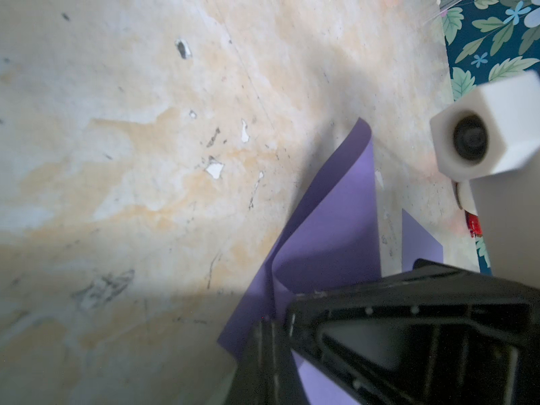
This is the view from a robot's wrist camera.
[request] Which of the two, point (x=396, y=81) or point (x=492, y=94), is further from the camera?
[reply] point (x=396, y=81)
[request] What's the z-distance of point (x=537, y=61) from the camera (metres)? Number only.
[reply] 0.460
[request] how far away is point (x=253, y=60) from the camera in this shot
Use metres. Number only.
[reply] 0.110
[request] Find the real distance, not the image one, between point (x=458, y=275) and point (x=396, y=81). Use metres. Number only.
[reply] 0.218
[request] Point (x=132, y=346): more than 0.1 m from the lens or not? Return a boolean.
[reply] false
